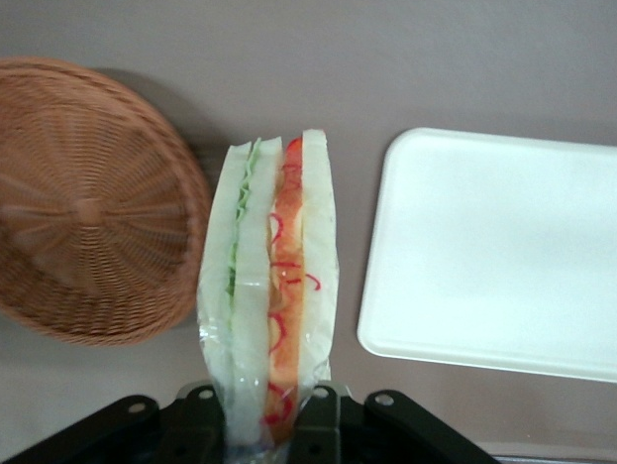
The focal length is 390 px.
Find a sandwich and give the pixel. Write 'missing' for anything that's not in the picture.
x=270, y=301
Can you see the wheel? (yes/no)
no
